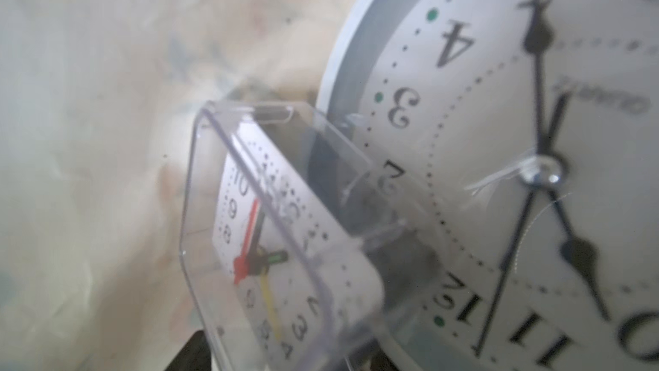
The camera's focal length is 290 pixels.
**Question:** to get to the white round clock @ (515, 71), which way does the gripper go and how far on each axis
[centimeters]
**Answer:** 5.8 cm right, 8.0 cm up, 1.7 cm forward

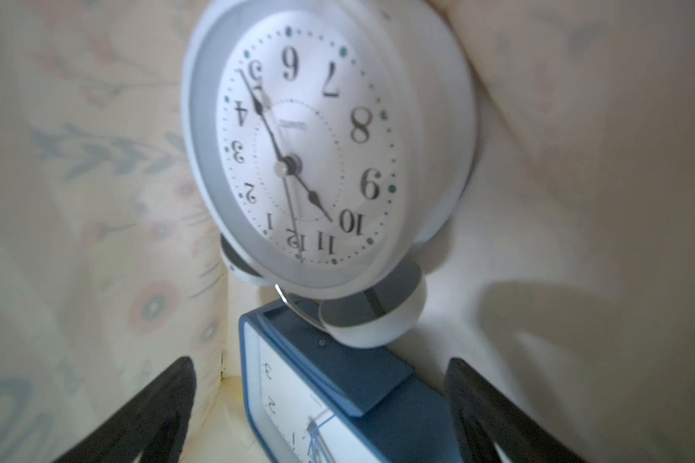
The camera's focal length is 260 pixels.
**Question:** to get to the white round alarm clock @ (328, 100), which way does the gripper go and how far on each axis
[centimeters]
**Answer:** 0.1 cm right, 8.5 cm up, 2.1 cm forward

